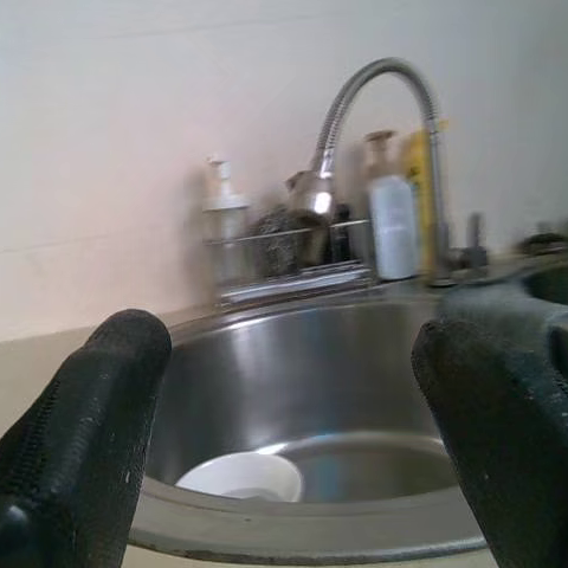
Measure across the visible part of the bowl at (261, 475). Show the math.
Physical span ≈ 11.2 cm
Endpoints: (190, 470), (303, 479)
Span in pixels = sqrt((303 - 190)^2 + (479 - 470)^2) = 113 px
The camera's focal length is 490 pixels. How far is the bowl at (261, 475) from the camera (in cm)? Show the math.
Depth = focal length * physical span / span in pixels = 490 * 11.2 / 113 = 48.6 cm
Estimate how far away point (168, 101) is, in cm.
62.1
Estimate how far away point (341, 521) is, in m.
0.200
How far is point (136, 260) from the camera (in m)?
0.641
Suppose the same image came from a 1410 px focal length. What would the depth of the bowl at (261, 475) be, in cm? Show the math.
Depth = focal length * physical span / span in pixels = 1410 * 11.2 / 113 = 139.8 cm
